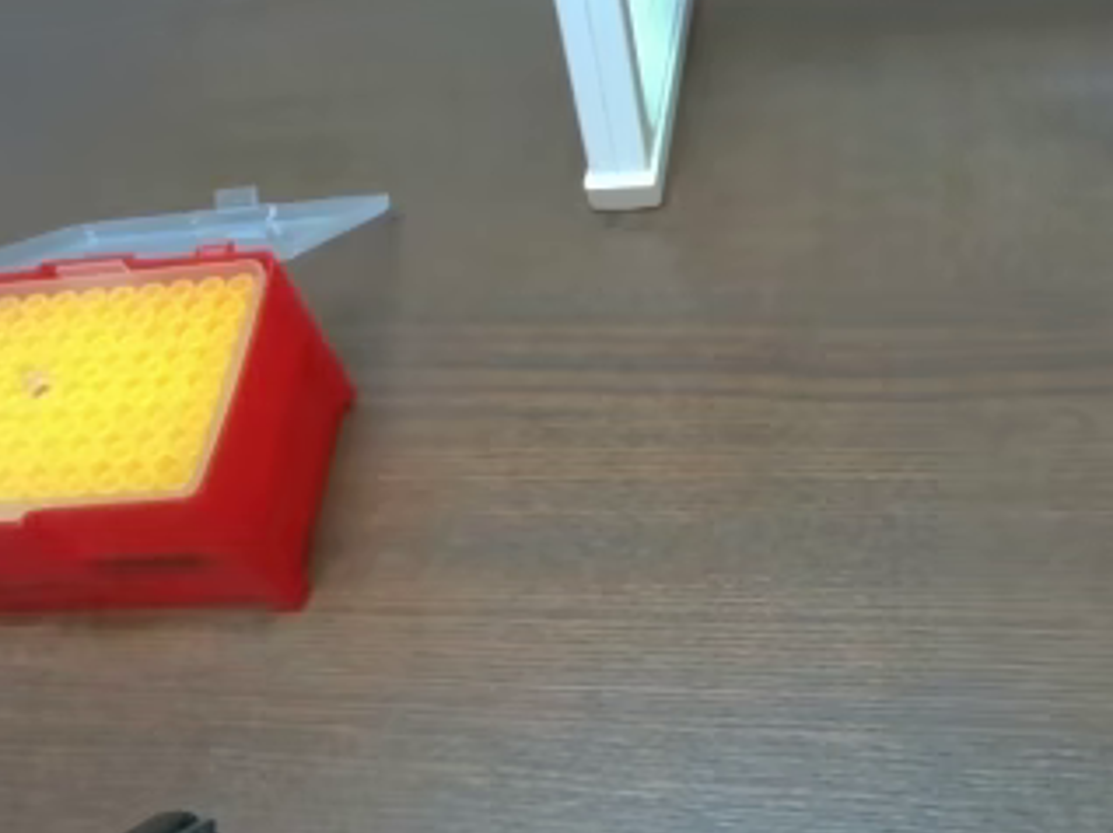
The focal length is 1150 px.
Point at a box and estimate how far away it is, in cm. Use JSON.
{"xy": [64, 453], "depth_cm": 29.6}
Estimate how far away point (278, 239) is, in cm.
41.1
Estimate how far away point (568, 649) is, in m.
0.310
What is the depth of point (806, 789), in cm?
28.0
